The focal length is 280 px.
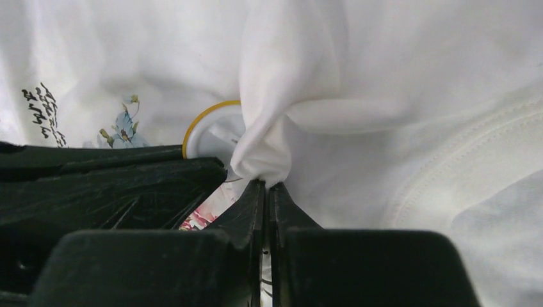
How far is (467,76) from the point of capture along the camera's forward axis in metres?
0.106

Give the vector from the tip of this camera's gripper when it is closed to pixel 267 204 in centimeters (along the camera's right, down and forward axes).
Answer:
(0.1, 0.3, -4.2)

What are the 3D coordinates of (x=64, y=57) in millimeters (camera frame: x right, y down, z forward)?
(-161, -75, 211)

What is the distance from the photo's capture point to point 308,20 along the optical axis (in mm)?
108

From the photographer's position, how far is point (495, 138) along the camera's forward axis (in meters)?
0.108

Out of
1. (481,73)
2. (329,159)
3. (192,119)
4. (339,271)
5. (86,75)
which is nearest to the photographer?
(339,271)

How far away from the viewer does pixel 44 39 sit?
8.39 inches

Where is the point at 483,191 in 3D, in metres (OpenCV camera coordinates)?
(0.088, 0.016, 0.115)

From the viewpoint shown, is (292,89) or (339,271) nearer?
(339,271)

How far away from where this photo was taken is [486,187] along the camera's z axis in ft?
0.374

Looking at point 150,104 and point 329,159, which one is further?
point 150,104

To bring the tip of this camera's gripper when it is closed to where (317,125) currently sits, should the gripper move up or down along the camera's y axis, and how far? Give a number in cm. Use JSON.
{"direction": "up", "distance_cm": 2.9}

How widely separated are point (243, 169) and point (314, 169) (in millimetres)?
40

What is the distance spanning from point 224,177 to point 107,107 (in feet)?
0.467

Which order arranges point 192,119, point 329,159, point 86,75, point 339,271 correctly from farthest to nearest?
point 86,75, point 192,119, point 329,159, point 339,271

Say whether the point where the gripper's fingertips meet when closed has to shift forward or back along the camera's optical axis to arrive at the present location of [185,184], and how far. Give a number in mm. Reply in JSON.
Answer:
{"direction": "back", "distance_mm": 35}

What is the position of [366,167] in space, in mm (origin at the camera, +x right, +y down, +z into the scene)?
(45, 6, 134)

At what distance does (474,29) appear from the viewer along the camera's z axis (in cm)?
10.1

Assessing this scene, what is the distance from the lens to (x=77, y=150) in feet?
0.372

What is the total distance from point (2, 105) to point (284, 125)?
28.7cm

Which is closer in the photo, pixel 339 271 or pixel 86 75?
pixel 339 271

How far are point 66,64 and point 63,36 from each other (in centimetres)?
2.0

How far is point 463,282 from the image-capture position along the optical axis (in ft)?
0.102

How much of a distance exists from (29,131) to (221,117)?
0.244 m

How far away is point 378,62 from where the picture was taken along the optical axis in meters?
0.118

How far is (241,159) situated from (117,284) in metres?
0.087

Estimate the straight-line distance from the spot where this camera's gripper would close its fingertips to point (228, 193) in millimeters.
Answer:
40
